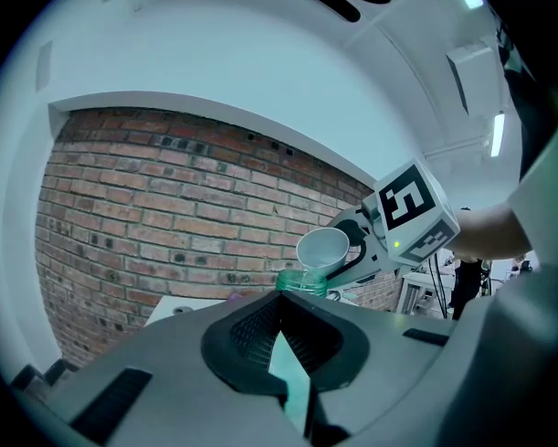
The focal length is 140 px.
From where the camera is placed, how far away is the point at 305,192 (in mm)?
647

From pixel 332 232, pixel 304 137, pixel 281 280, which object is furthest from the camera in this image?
pixel 304 137

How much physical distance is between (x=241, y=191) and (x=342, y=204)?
1.868 ft

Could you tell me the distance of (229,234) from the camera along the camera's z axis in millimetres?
497

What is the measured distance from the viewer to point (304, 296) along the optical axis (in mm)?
94

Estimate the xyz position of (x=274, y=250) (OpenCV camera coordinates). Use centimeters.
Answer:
(-1.9, 11.5, 57.2)

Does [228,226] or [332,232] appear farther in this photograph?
[228,226]

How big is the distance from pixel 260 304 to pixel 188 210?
481 millimetres

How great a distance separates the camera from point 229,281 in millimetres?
491

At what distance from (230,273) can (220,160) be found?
43.7cm

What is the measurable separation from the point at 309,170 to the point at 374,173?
0.414 metres

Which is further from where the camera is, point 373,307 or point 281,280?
point 373,307

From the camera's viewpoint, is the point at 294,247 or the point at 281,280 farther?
the point at 294,247

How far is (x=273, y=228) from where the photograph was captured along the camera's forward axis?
1.876ft

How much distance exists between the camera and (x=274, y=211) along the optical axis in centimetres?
57.6

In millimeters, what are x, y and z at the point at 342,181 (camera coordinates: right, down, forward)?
(373, -250, 761)

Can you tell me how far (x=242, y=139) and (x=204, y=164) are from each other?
0.192 m

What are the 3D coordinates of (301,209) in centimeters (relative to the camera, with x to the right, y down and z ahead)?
(10.6, -6.4, 63.5)

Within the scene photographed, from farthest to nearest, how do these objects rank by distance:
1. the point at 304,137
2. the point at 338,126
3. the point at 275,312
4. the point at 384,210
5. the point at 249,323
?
the point at 338,126 → the point at 304,137 → the point at 384,210 → the point at 275,312 → the point at 249,323

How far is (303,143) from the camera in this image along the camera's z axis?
0.533 m

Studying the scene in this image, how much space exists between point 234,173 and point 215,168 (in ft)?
0.235

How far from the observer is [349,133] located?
1.987 ft

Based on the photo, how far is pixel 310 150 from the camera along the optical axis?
0.569 m
